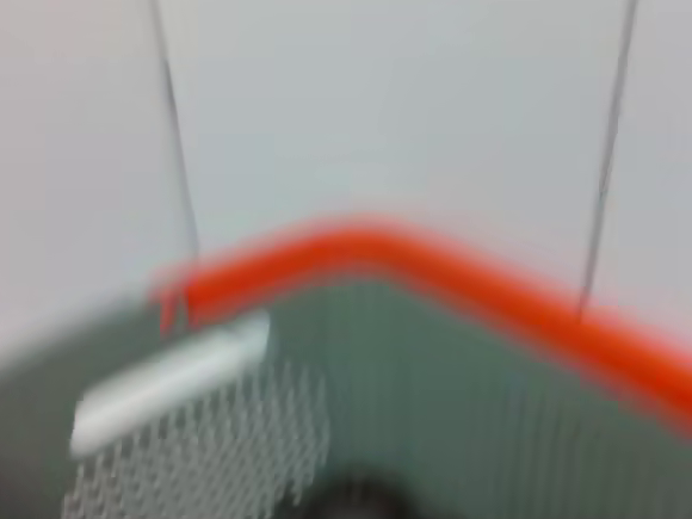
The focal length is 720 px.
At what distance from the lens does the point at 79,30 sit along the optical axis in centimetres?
53.3

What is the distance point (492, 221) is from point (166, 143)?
12.88 inches

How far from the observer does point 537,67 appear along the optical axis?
0.337 m

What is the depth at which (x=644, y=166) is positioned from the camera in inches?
12.25

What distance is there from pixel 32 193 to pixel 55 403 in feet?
0.857

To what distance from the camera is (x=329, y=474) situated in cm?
47.2

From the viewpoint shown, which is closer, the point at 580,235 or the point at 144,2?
the point at 580,235

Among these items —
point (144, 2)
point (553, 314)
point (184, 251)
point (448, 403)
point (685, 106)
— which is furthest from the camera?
point (184, 251)

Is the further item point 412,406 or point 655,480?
point 412,406

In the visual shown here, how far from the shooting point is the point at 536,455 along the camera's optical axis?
363 mm

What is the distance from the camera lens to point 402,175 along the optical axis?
1.395 feet

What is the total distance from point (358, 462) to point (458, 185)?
198 millimetres

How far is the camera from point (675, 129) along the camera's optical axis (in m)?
0.296

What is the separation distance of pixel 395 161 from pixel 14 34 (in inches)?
11.29

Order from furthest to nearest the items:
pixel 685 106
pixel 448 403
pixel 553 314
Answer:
pixel 448 403
pixel 553 314
pixel 685 106

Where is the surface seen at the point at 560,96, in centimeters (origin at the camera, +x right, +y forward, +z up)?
(9.8, 33.2, 7.5)

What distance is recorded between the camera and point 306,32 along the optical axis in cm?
44.8

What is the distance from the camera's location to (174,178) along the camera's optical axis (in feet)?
2.039

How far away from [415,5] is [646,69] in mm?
130

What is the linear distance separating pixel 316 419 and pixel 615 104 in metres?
0.254

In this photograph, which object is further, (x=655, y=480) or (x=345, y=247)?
(x=345, y=247)

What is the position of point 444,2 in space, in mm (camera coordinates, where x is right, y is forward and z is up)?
(49, 364, 128)

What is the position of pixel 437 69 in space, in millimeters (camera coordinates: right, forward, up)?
(48, 382, 100)
